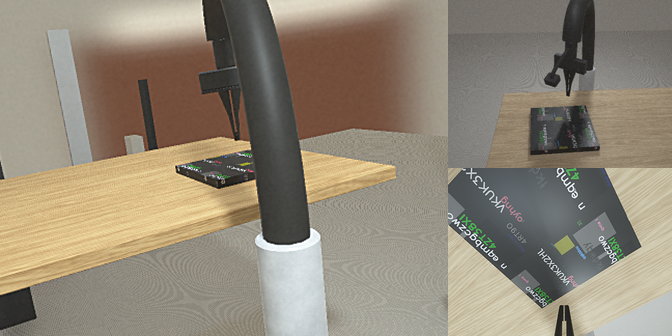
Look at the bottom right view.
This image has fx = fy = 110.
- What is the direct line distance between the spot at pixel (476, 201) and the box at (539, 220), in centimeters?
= 9.1
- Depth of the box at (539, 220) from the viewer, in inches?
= 7.1
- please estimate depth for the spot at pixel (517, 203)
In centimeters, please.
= 17.1
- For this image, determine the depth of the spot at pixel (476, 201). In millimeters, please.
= 170
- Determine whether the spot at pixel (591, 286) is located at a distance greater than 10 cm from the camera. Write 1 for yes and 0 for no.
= 1
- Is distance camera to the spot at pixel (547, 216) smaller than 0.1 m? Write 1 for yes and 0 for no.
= 0
